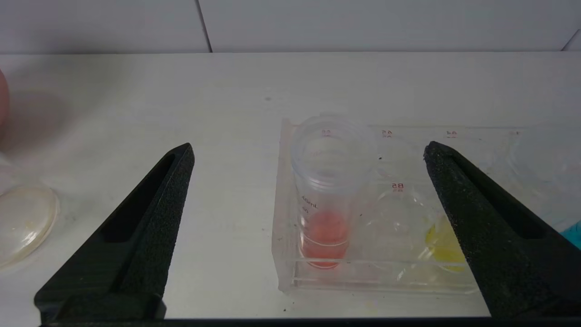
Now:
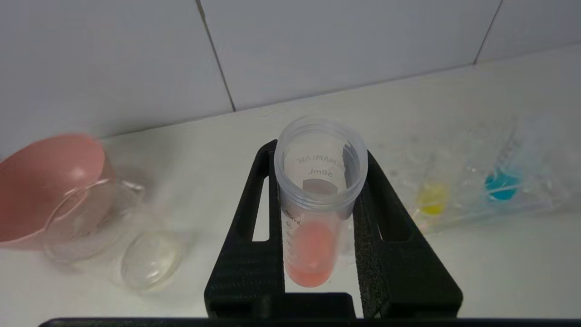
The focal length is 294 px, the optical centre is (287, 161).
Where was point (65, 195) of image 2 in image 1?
out of view
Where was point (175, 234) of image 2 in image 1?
[63, 196]
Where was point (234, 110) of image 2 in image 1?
[210, 50]
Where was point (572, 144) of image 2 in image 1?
out of view
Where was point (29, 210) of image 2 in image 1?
out of view
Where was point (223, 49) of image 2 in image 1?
out of view
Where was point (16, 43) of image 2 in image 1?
out of view
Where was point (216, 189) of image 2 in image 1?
[143, 146]
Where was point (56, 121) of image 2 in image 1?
out of view
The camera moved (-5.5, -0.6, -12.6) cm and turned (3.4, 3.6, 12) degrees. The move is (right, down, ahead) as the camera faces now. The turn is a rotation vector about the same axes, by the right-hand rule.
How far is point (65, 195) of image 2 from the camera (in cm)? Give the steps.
Match in image 1: out of view, so can't triangulate
Estimated depth ≈ 39.7 cm
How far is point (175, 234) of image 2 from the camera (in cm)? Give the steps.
Match in image 1: (63, 196)
Lens distortion: small
Without the rotation = (63, 196) rotated by (-3.4, -3.6, -12) degrees = (44, 267)
Shift in x = 44 − 175 = -131 px
Pixels from centre = 44 − 287 = -243 px
Depth = (focal length × move right − pixels from centre × move ahead) / shift = (294 × (-5.5) − (-243) × (-12.6)) / (-131) = (-1617 − 3061.8) / (-131) = -4678.8 / (-131) = 35.7 cm
